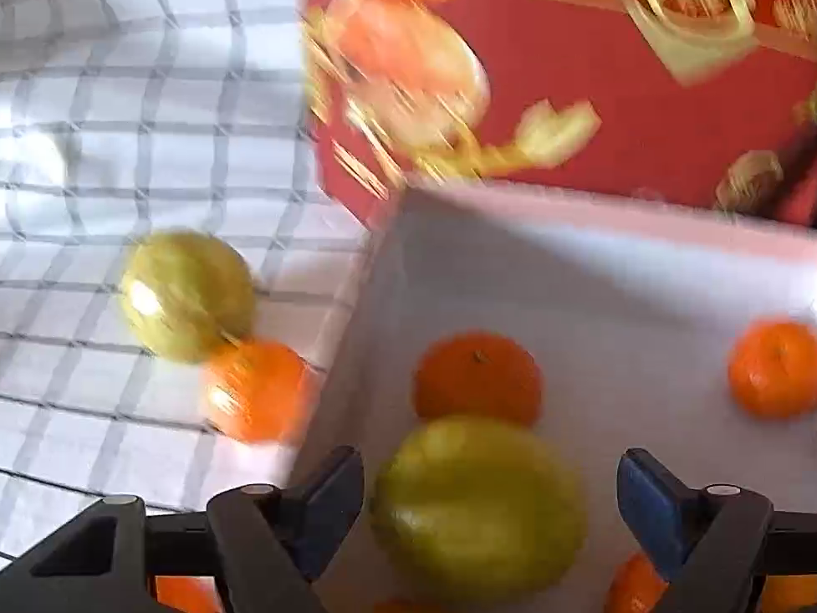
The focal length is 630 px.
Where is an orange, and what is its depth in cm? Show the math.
Location: (478, 373)
Edges: (415, 373), (541, 381)
Apparent size = √((541 - 415)² + (381 - 373)²) = 126 px
Real size ≈ 4.6 cm
Distance = focal length · real size / apparent size = 630 · 4.6 / 126 = 23.0 cm
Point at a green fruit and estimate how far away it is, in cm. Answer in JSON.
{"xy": [186, 289], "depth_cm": 22.8}
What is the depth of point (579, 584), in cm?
20.1
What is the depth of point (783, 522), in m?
0.086
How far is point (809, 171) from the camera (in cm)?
23.3
